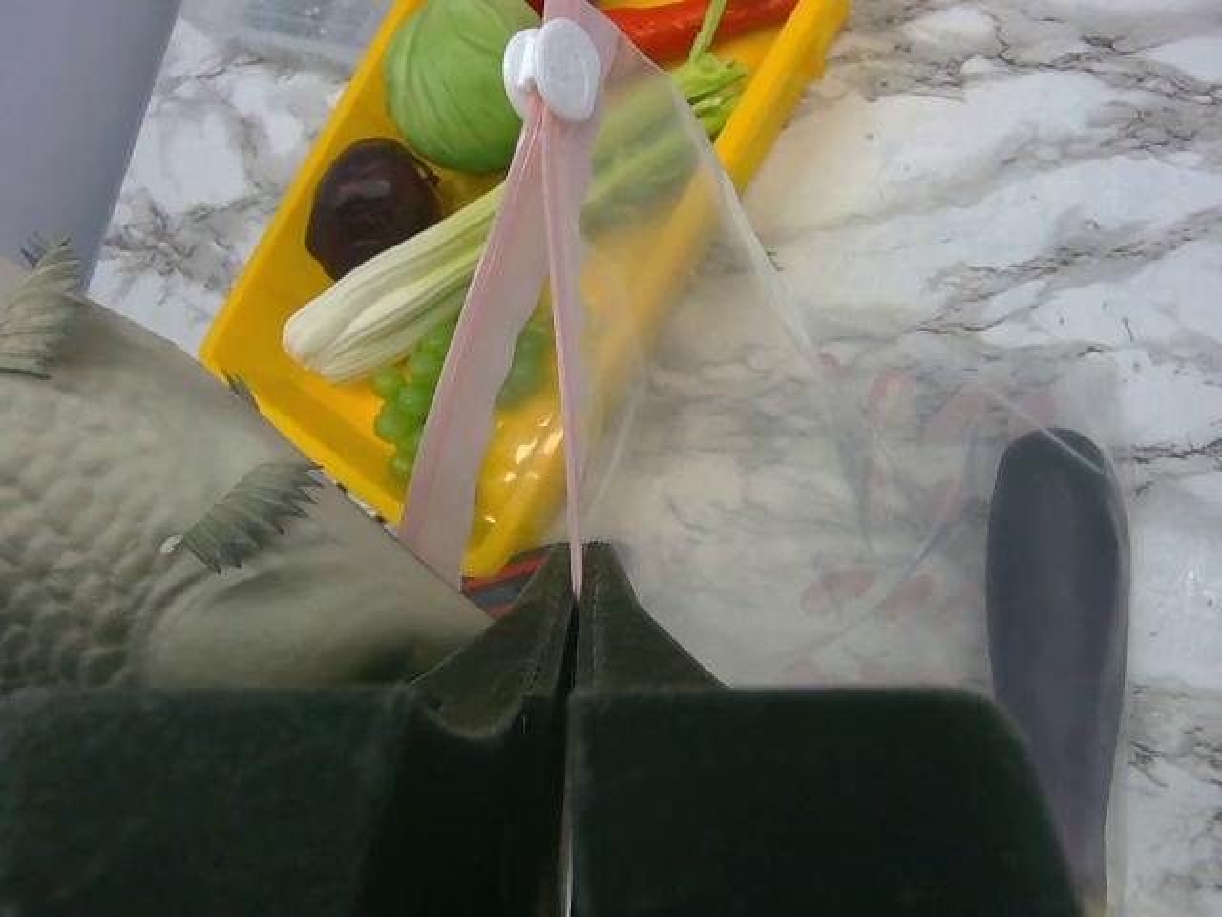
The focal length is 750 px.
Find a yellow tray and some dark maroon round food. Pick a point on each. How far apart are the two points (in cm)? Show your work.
Yellow tray: at (325, 419), depth: about 45.1 cm
Dark maroon round food: at (375, 199), depth: about 41.4 cm
Difference across the image: about 12.7 cm
Depth difference = 45.1 - 41.4 = 3.7 cm
Distance = sqrt(difference across the image^2 + depth difference^2) = sqrt(12.7^2 + 3.7^2) = 13.2 cm
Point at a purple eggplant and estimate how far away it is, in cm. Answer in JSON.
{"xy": [1058, 526], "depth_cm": 31.5}
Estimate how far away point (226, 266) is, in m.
0.544
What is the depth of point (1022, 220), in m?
0.351
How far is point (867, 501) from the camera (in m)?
0.355
